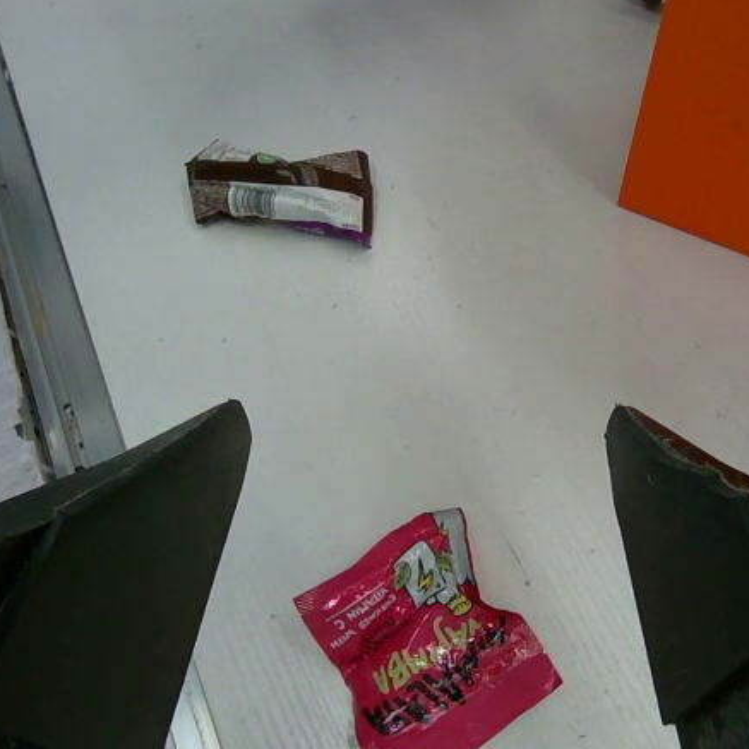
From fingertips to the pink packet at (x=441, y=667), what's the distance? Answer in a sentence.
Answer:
That's about 18.7cm.
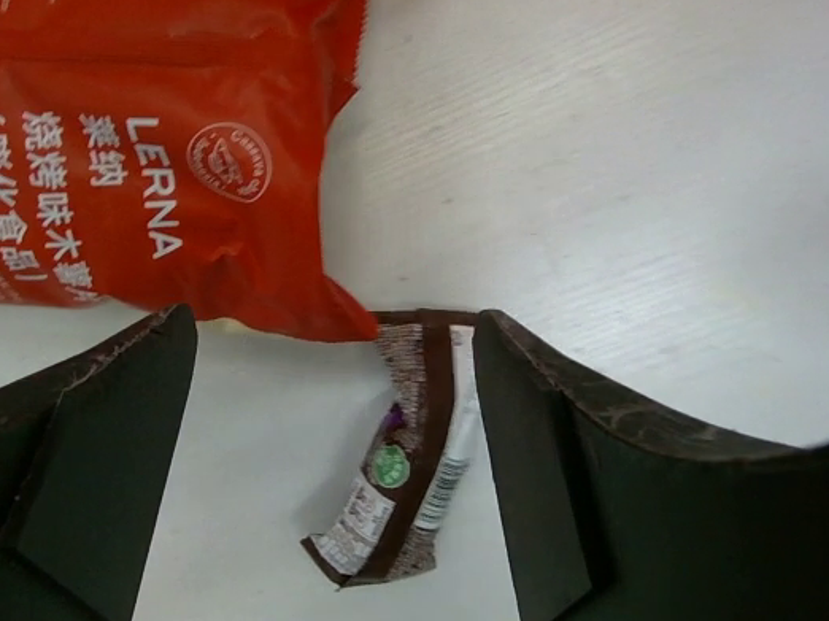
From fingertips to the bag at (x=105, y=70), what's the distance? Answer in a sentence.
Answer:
That's about 10.6cm.
